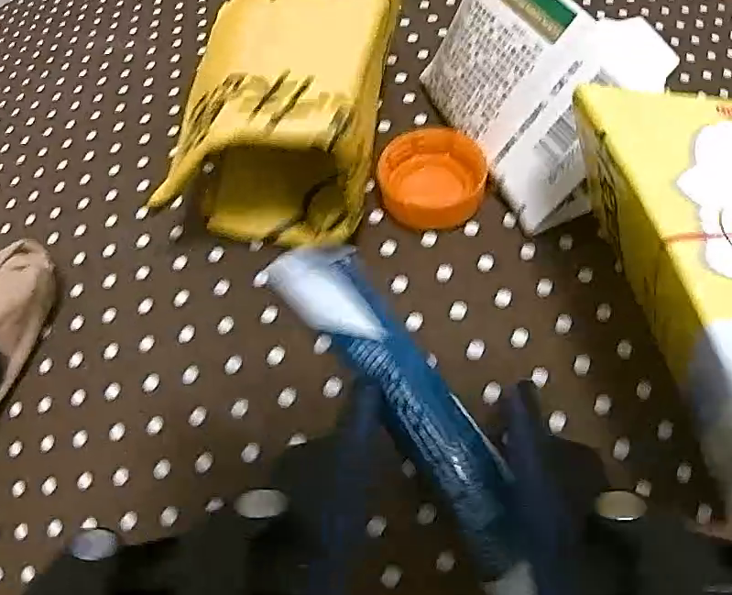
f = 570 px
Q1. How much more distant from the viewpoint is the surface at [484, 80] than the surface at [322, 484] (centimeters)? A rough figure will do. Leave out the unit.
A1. 6

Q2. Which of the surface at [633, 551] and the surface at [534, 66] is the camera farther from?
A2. surface at [534, 66]

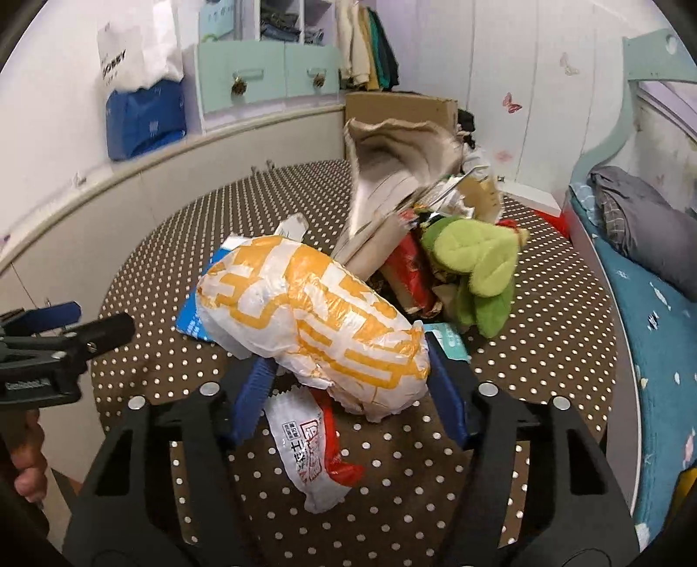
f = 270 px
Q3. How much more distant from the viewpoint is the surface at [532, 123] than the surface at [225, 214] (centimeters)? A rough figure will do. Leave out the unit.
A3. 83

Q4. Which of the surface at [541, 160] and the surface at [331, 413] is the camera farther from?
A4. surface at [541, 160]

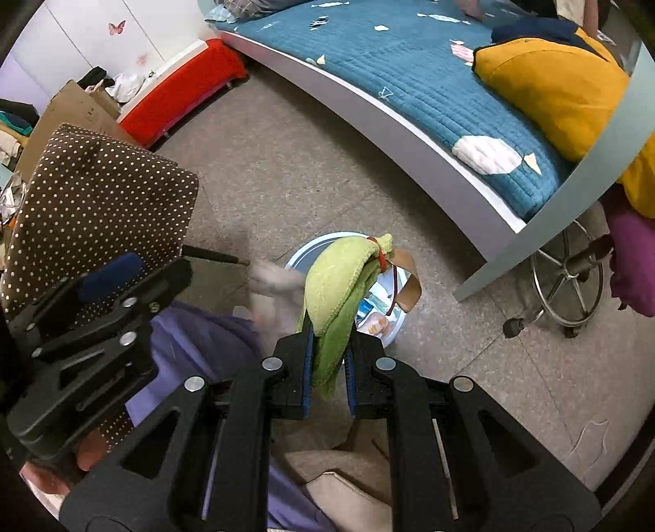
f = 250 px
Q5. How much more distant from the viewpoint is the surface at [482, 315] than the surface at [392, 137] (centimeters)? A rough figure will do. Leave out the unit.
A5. 16

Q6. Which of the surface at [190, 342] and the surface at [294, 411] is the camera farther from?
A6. surface at [190, 342]

